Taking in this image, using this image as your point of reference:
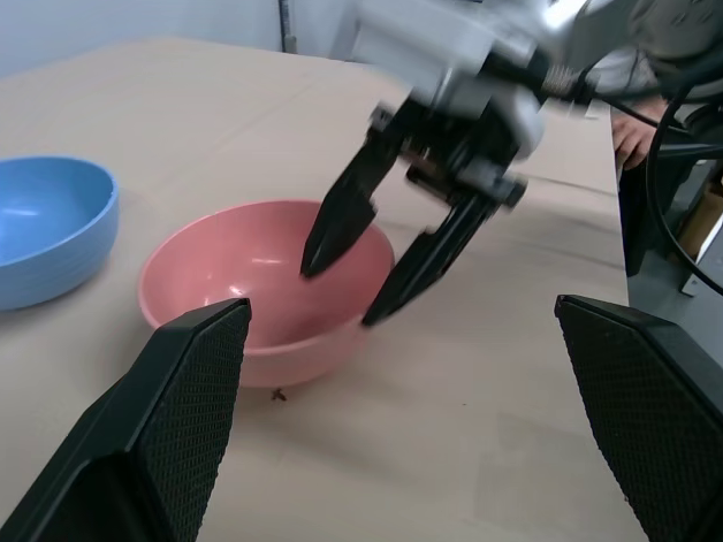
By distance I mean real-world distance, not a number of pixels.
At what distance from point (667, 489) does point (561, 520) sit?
0.508 ft

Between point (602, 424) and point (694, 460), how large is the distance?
23 mm

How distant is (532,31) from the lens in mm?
184

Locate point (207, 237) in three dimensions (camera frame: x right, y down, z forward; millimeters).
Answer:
(-95, -21, 281)

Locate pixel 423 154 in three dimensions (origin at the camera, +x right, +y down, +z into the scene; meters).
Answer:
(0.027, -0.050, 0.196)

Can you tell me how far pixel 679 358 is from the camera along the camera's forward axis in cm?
6.7

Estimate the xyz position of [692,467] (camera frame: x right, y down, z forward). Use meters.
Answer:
(0.046, 0.027, 0.061)

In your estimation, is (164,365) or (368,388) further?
(368,388)

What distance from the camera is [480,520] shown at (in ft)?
0.638

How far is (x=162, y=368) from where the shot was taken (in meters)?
0.067

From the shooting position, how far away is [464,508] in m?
0.198

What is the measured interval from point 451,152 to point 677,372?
0.456 feet

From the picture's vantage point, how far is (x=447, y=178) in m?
0.196

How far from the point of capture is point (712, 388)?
0.202 ft

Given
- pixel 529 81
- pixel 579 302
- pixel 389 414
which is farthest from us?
pixel 389 414

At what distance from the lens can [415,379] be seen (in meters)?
0.246

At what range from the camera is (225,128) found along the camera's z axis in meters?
0.514

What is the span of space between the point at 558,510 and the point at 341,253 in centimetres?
15.4

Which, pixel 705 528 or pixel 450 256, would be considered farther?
pixel 450 256

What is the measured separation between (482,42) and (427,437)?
175 mm

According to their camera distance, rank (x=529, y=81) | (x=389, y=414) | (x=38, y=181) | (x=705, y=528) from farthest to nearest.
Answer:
(x=38, y=181), (x=389, y=414), (x=529, y=81), (x=705, y=528)
